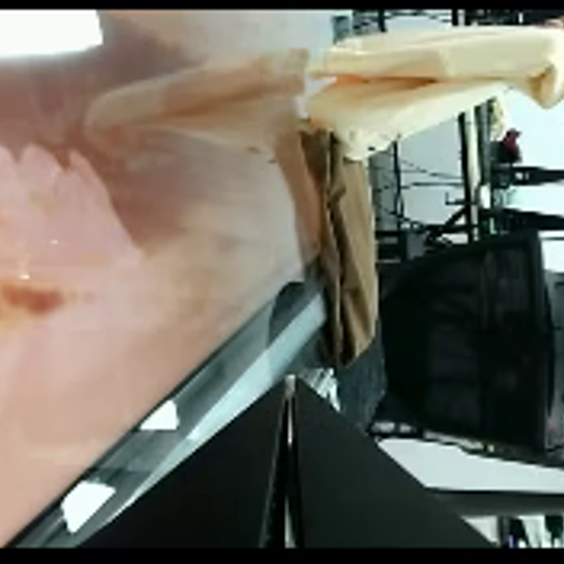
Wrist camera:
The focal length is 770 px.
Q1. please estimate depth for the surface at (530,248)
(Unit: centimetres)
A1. 166.7

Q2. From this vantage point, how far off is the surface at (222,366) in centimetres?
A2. 73.2

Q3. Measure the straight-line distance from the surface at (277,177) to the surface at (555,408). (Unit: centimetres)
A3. 105.3

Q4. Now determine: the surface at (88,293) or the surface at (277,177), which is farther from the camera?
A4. surface at (277,177)

